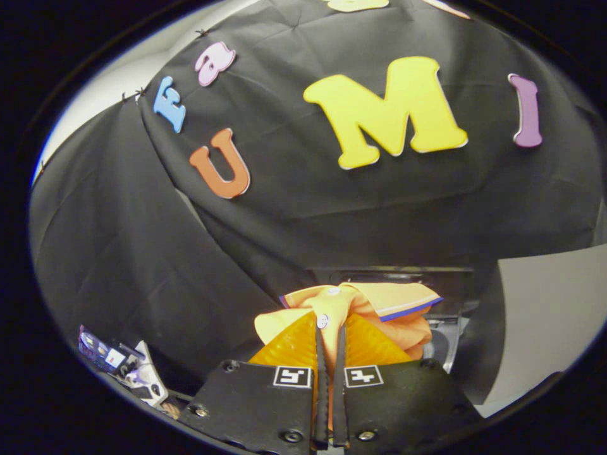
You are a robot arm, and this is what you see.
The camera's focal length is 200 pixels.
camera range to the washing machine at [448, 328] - 32.7 cm
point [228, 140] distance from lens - 62.2 cm
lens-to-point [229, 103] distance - 51.9 cm
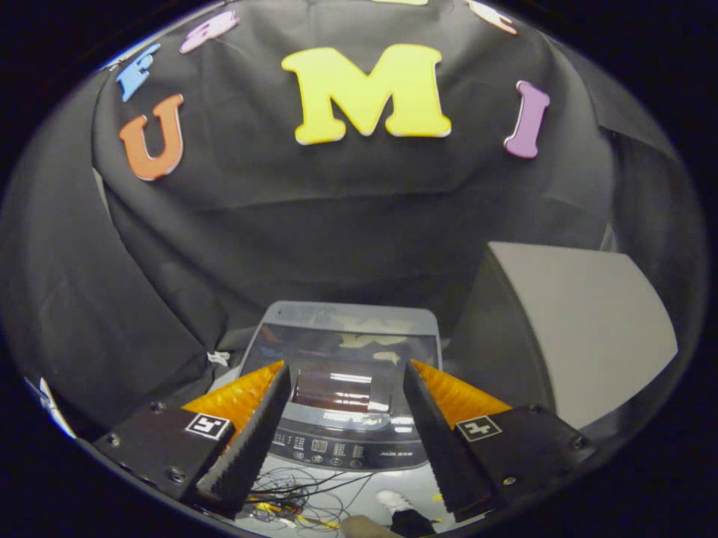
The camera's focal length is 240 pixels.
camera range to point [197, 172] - 50.8 cm
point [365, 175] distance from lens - 54.8 cm
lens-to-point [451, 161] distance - 51.3 cm
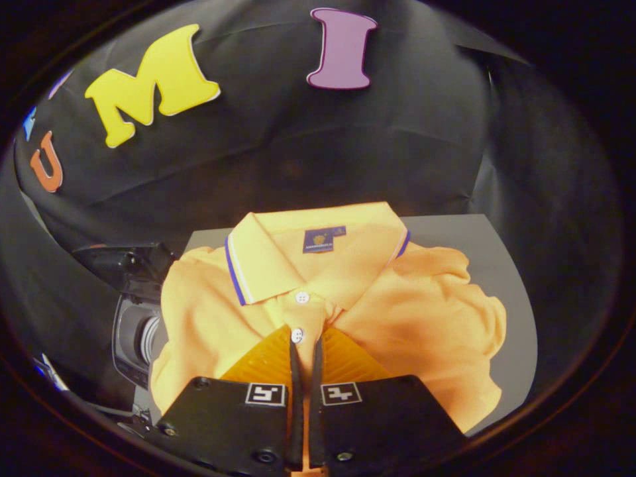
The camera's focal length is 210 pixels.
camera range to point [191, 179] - 49.0 cm
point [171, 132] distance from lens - 35.2 cm
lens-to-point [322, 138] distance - 46.4 cm
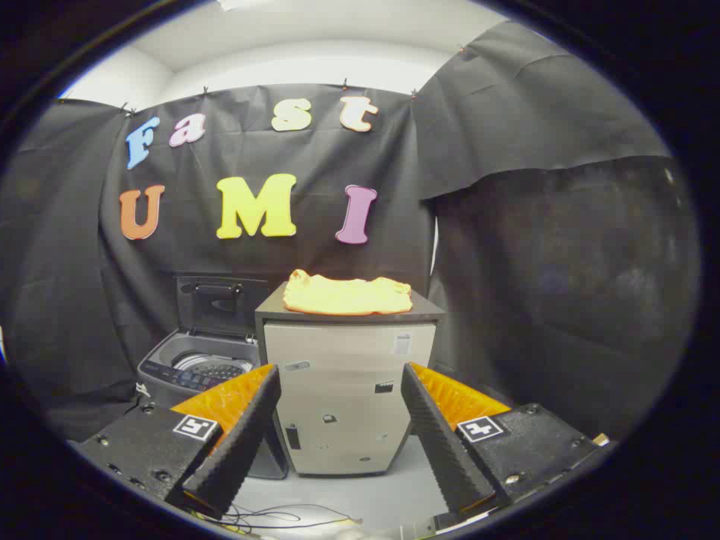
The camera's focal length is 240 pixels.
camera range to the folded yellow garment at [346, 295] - 50.6 cm
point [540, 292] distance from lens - 55.6 cm
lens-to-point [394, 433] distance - 53.2 cm
